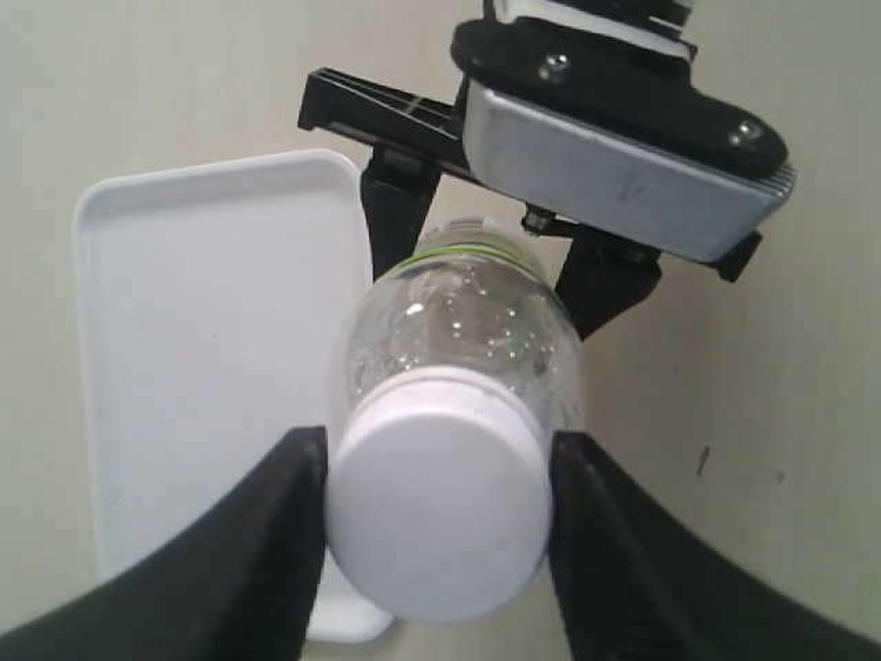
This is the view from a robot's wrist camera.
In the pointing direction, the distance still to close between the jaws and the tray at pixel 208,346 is 26.6 cm.
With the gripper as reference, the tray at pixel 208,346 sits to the left.
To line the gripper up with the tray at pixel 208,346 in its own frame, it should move 13.7 cm left and 9.5 cm down.
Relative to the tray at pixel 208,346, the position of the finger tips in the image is lower.
